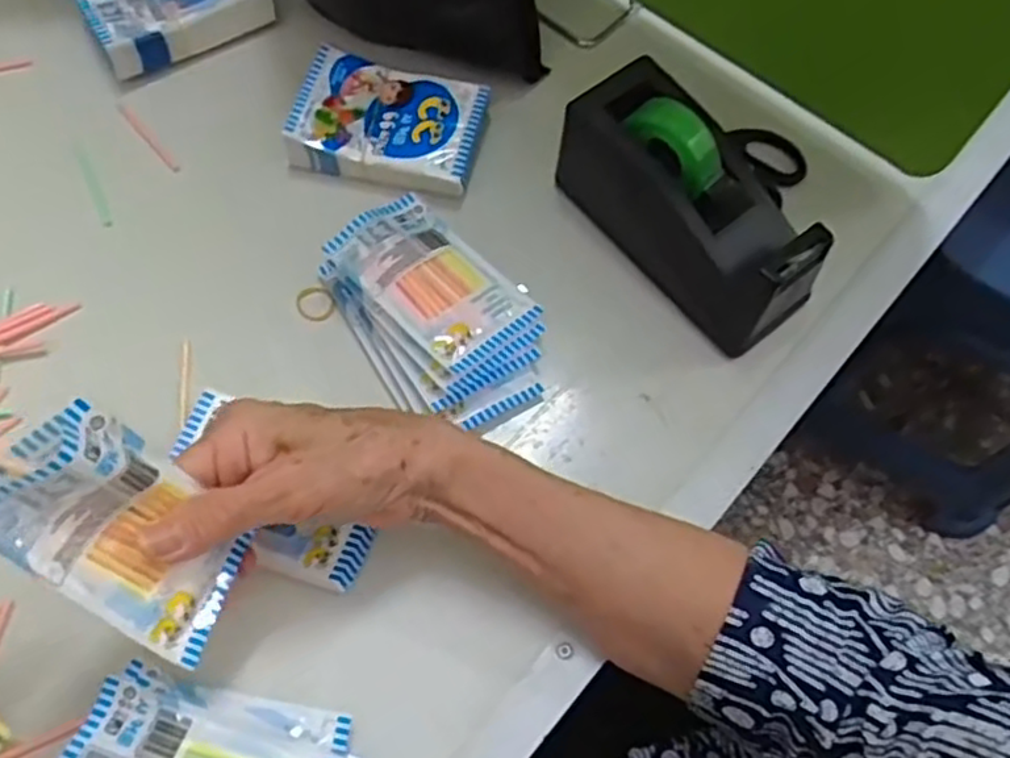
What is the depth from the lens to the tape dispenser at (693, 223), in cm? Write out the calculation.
Edge pixels: (595, 85), (808, 300)
Real span parallel to the image plane ~ 16.0 cm
Span in pixels = sqrt((808 - 595)**2 + (300 - 85)**2) = 303 px
Focal length ~ 820 px
Depth = focal length * real span / span in pixels = 820 * 16.0 / 303 = 43.3 cm
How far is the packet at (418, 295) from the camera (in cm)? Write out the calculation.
Edge pixels: (355, 217), (499, 348)
Real span parallel to the image plane ~ 10.2 cm
Span in pixels = sqrt((499 - 355)**2 + (348 - 217)**2) = 195 px
Depth = focal length * real span / span in pixels = 820 * 10.2 / 195 = 42.9 cm
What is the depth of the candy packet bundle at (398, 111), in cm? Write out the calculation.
Edge pixels: (292, 104), (477, 151)
Real span parallel to the image plane ~ 11.2 cm
Span in pixels = sqrt((477 - 292)**2 + (151 - 104)**2) = 191 px
Depth = focal length * real span / span in pixels = 820 * 11.2 / 191 = 48.1 cm
